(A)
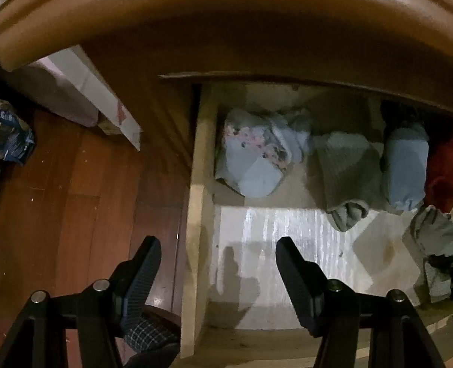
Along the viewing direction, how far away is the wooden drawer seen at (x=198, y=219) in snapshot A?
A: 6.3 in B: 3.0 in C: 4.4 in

A

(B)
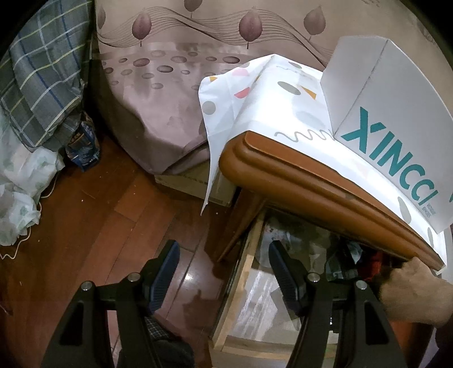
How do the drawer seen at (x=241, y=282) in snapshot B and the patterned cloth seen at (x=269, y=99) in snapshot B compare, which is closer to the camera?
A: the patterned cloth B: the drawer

A

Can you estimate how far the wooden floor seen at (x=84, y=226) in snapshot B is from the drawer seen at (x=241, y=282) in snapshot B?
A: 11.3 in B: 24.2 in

B

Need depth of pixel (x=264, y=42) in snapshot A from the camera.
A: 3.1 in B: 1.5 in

A

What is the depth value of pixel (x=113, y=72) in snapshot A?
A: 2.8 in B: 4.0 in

B

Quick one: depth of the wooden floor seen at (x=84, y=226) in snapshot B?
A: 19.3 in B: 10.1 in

A

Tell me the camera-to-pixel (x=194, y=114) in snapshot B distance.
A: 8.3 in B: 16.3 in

B

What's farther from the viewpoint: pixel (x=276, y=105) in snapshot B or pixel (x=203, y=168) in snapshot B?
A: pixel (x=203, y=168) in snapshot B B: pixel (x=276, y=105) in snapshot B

A

